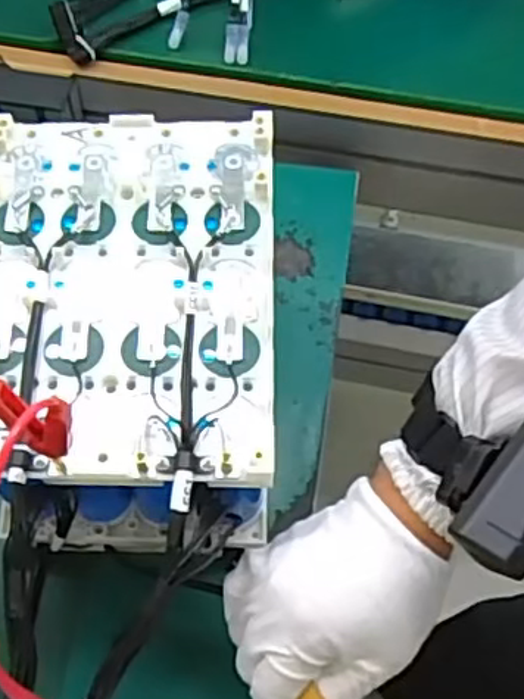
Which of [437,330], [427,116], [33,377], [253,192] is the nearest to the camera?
[33,377]

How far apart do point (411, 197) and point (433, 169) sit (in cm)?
4.3

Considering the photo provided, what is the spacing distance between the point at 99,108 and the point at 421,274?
54.8 cm

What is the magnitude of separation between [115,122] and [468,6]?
45.7 cm

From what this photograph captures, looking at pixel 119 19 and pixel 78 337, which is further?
pixel 119 19

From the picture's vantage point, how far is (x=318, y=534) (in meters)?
0.421

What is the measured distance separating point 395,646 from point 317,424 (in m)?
0.223

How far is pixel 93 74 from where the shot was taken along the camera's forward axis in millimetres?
706

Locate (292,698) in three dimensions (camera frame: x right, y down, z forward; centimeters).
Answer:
(1.4, 16.7, 39.4)

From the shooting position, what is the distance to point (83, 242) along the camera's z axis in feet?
1.585

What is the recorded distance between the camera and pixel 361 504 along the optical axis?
424 millimetres

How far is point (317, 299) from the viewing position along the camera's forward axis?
2.120 ft

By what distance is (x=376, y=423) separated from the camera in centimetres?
132.4

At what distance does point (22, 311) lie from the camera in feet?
1.503

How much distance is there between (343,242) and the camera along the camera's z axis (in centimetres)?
67.1

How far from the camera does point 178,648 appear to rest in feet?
1.745

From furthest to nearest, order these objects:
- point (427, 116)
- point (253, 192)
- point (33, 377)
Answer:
point (427, 116)
point (253, 192)
point (33, 377)

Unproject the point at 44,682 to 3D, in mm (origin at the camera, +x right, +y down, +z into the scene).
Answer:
(-137, 210, 510)

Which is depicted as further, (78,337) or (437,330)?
(437,330)

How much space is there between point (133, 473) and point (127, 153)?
20.9 centimetres

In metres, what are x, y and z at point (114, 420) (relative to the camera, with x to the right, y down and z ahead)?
(-0.078, 0.038, 0.431)

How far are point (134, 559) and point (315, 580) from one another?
180 mm

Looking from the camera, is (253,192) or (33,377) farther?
(253,192)
